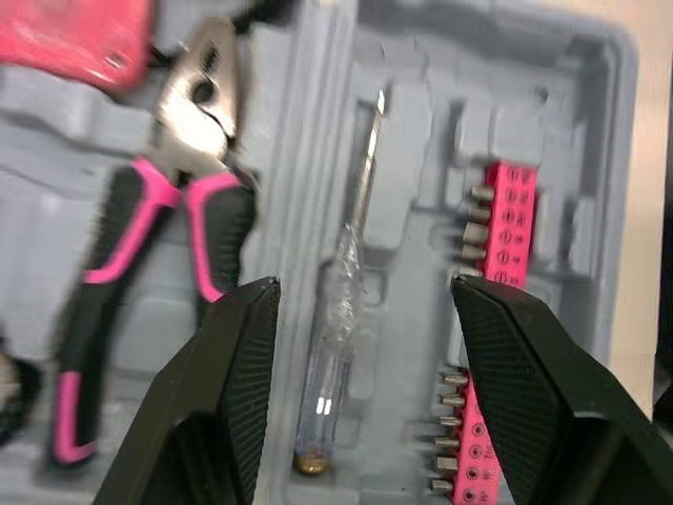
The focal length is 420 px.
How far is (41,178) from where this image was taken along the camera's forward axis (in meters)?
0.139

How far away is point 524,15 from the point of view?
154 mm

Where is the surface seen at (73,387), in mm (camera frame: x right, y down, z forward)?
(-83, 41, 130)

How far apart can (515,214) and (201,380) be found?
0.127 meters

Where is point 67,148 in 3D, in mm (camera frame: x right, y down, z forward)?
(-91, -37, 140)

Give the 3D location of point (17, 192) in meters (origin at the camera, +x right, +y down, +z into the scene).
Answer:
(-0.107, -0.022, 0.138)

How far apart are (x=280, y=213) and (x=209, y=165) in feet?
0.094

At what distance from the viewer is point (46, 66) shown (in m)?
0.134

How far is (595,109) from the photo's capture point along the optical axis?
0.528ft

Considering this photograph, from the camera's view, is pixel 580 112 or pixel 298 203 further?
pixel 580 112

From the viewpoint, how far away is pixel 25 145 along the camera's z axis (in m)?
0.138

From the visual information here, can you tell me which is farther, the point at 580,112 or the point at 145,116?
the point at 580,112

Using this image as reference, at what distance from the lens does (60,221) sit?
0.453 ft

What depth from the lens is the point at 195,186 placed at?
0.137 metres

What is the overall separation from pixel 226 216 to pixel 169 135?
3.4 centimetres

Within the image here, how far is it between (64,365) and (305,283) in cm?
8.1

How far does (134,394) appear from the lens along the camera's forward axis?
0.462 ft

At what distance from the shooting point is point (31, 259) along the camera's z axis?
0.451ft

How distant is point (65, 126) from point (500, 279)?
0.522 feet

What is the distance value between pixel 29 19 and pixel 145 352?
0.380 feet
